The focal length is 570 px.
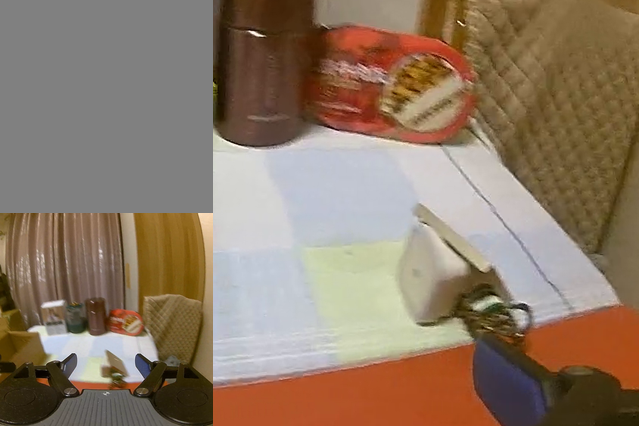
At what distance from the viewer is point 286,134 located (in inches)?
24.92

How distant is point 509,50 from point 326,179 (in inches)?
14.27

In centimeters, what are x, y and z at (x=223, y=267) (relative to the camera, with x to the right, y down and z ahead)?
(-16.9, 4.7, 45.2)

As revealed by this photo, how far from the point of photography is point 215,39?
58.0 centimetres

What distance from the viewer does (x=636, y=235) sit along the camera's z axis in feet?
3.62

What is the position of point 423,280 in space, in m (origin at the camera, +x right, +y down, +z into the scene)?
(-0.001, 0.053, 0.444)

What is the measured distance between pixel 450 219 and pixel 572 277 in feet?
0.46

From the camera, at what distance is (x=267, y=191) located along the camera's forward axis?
55.6 cm

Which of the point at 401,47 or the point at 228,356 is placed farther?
the point at 401,47

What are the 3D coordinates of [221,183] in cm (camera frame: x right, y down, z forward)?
(-20.7, -2.9, 54.7)

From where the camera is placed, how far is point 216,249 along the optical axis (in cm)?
46.9

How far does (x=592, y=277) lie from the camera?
1.820 ft

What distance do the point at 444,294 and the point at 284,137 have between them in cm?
30.3

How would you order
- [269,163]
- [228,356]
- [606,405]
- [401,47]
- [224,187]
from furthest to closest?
1. [401,47]
2. [269,163]
3. [224,187]
4. [228,356]
5. [606,405]

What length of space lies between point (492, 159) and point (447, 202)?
13.0 centimetres

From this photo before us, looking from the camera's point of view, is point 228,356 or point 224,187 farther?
point 224,187

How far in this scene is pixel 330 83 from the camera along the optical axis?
667 mm

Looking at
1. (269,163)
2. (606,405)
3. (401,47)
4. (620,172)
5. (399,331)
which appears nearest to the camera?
(606,405)

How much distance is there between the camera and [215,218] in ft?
1.65

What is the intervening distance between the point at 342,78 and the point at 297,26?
105mm

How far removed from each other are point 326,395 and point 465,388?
0.10m

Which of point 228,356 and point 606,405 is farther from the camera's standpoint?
point 228,356

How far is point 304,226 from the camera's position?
52.5 centimetres
